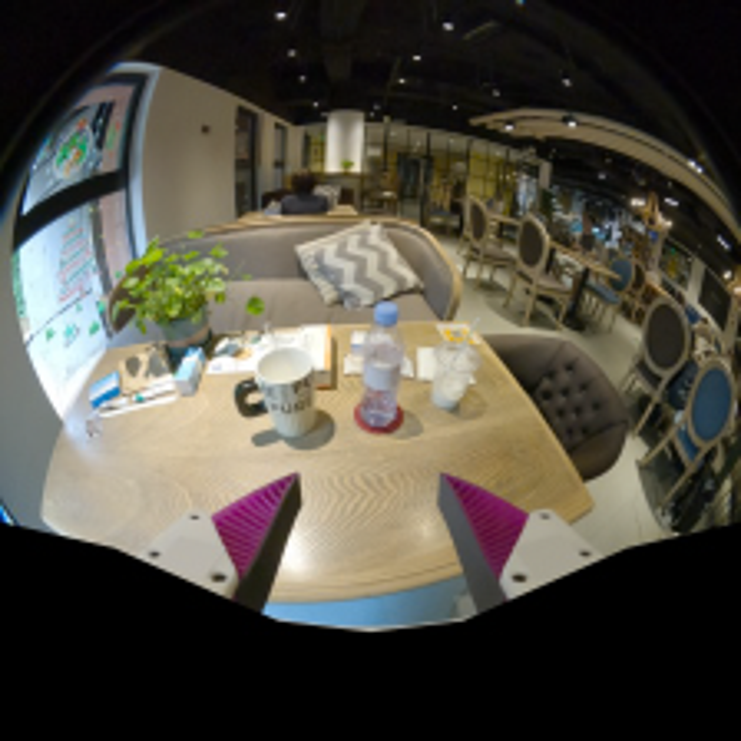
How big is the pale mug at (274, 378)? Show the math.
Actual size ≈ 11.1 cm
Edge pixels: (274, 352), (274, 421)
Size in the image = 421 - 352 = 69 px
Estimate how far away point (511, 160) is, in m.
4.720
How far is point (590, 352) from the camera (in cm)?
217.5
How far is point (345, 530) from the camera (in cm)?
35.0
